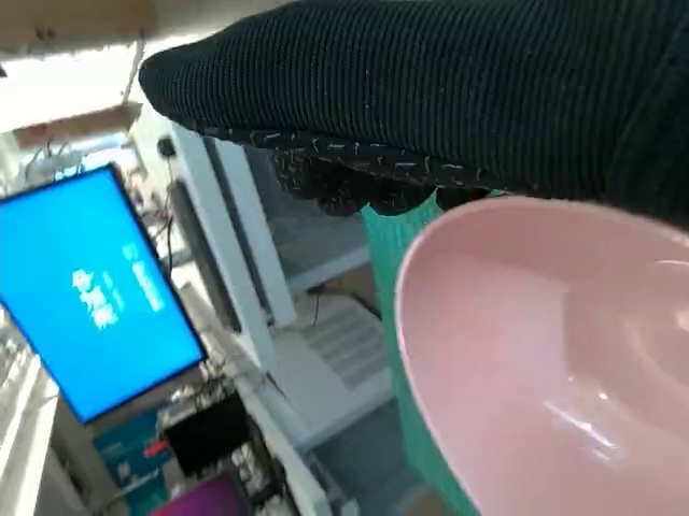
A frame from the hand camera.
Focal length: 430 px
Can you tell how far the bowl at (560,355) is from the camera, in cm? 17.0 cm
Tell me the distance from the viewpoint to the point at (508,258). Measure in cm. 14.4 cm
Now determine: the point at (467,259) or the point at (468,342), which is farther from the camera? the point at (468,342)
is the camera less than 40 cm away from the point at (517,332)
Yes or no? yes
From the camera, how far is the point at (636,499), in cm? 14.6 cm
Find the distance between the point at (451,289) and the camera. Measure in cm. 15.6 cm
